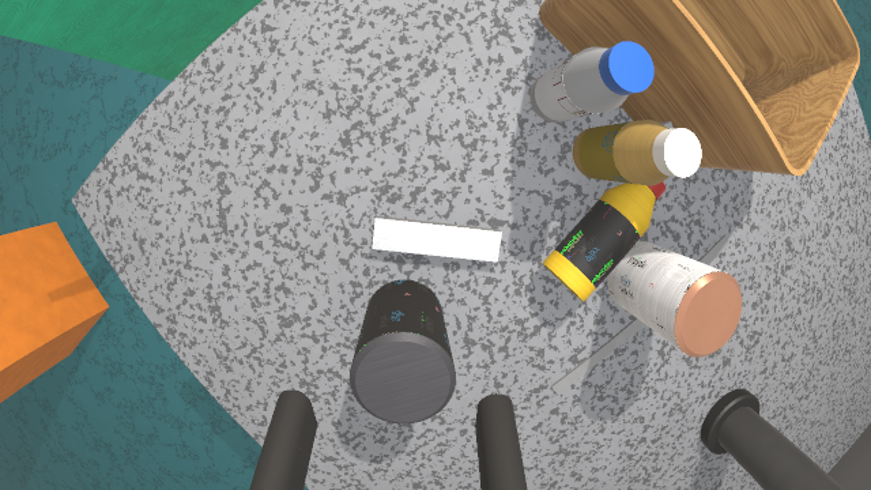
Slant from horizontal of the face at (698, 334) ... 0°
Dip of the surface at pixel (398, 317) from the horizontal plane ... 90°
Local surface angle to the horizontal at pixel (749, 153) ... 90°
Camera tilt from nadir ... 12°
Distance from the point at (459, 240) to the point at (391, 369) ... 13.4cm
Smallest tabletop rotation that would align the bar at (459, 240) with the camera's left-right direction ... 7°
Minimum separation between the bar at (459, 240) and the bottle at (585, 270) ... 3.8cm
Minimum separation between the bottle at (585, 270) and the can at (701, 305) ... 0.7cm
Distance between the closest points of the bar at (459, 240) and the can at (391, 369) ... 2.5cm
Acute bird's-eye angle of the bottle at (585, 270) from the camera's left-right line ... 48°
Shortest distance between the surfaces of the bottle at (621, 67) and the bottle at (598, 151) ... 1.6cm
